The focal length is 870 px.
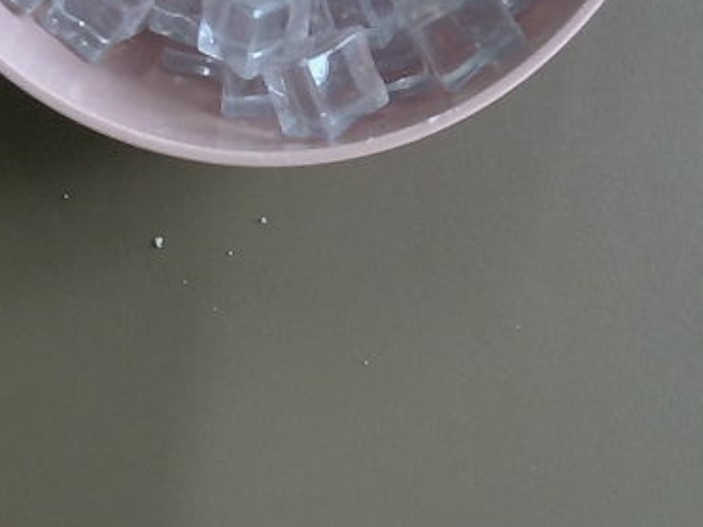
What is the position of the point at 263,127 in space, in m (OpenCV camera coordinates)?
(-0.024, -0.038, 0.240)

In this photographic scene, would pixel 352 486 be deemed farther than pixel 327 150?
Yes

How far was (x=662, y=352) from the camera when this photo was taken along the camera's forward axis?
0.314 meters

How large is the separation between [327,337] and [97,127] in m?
0.133

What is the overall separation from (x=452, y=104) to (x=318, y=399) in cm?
14.2

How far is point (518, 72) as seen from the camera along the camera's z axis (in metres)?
0.205

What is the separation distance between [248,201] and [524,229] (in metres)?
0.098

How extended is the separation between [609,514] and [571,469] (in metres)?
0.022

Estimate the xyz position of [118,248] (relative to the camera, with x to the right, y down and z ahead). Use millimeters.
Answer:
(-83, -5, 308)

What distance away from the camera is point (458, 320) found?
1.024ft

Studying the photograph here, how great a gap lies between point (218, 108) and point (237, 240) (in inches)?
2.55

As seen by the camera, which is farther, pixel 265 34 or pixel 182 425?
pixel 182 425

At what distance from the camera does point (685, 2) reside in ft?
0.982

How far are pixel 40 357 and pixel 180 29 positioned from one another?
13.6 centimetres

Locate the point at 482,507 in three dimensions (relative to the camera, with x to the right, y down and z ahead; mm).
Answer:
(48, 89, 321)

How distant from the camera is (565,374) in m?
0.315

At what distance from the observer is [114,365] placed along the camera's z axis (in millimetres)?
313

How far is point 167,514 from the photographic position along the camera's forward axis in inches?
12.59

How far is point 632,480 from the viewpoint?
32.0cm

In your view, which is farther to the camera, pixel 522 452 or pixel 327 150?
pixel 522 452

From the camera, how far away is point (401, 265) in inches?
12.19
